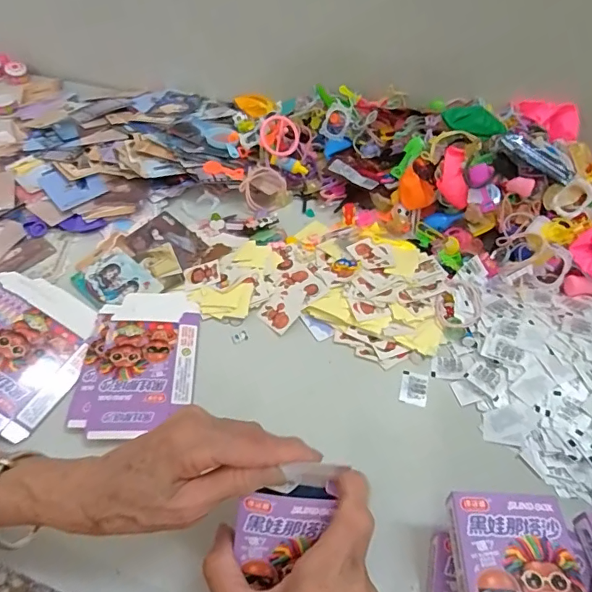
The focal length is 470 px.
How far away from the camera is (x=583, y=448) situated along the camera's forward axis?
36.5cm

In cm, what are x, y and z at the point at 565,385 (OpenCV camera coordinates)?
(22.5, 7.5, 39.2)

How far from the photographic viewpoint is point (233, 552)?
283mm

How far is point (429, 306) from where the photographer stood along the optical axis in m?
0.459

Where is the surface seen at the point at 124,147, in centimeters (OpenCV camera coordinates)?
(-22.5, -19.5, 61.3)

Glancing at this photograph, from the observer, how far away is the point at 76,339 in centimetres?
44.2

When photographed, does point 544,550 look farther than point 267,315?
No

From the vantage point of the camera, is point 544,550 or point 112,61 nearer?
point 544,550

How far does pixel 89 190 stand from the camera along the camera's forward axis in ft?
1.907

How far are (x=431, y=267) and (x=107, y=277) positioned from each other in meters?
0.344

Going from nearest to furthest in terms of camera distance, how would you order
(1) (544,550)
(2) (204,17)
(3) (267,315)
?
(1) (544,550) < (3) (267,315) < (2) (204,17)

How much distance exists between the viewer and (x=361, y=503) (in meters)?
0.263

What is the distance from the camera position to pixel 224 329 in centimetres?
46.5

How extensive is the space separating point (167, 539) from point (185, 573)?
26mm

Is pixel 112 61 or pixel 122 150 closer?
pixel 122 150

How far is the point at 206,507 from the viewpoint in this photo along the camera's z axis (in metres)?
0.260

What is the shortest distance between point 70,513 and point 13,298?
0.260m

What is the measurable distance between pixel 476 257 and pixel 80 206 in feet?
1.493

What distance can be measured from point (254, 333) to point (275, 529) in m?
0.211

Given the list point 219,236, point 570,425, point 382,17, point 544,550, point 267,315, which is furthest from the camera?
point 382,17

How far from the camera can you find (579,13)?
616 mm

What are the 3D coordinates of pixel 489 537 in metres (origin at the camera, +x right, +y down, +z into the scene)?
(0.117, 0.146, 0.282)

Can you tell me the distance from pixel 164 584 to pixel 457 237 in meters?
0.435
